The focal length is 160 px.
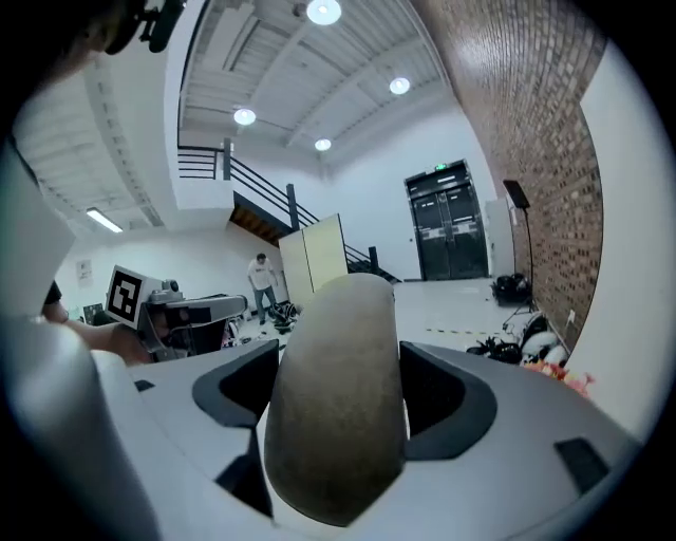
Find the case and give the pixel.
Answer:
(338, 392)

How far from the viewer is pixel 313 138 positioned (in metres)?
5.084

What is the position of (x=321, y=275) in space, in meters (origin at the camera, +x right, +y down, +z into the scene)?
(-0.305, 0.132, 2.774)

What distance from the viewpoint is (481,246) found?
340.3 centimetres

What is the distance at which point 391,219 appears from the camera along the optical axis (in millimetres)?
4925

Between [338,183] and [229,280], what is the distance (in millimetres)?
5145

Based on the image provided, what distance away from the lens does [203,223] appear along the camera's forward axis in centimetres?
293.8

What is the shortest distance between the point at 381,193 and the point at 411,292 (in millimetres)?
3294

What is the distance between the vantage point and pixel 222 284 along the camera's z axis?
3579 mm

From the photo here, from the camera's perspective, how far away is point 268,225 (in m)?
3.795

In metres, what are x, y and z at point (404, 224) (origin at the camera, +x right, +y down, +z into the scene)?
(2.041, -1.359, 4.716)

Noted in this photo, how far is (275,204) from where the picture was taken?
12.043ft

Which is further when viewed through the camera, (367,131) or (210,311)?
(367,131)

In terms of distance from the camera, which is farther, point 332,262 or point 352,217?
point 352,217

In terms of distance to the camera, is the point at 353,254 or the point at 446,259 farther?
the point at 353,254

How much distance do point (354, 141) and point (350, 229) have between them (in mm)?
3439

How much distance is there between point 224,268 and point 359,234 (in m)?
4.496

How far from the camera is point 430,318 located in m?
2.315
